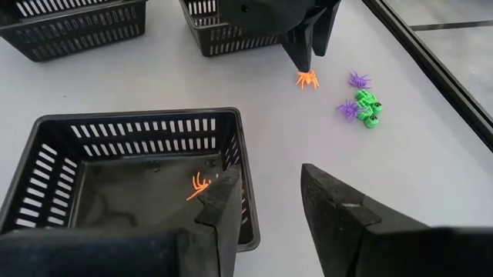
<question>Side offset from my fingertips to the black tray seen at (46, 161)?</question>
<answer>left: 15.7 centimeters</answer>
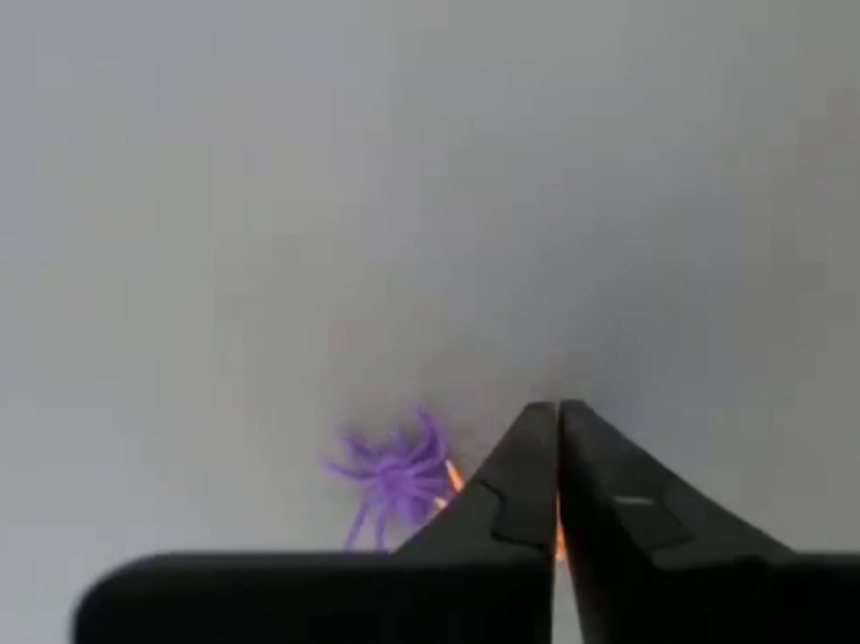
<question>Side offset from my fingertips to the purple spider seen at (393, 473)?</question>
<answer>left: 3.3 centimeters</answer>
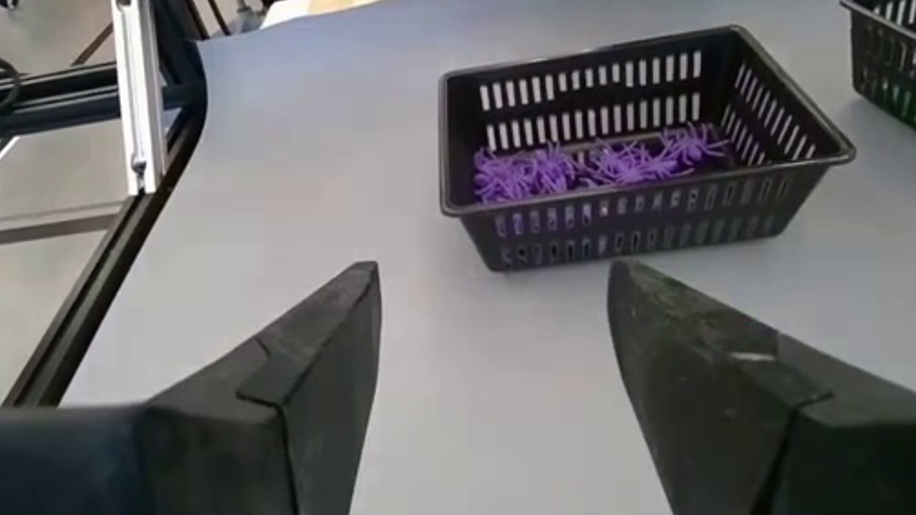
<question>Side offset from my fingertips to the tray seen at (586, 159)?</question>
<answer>right: 6.7 centimeters</answer>
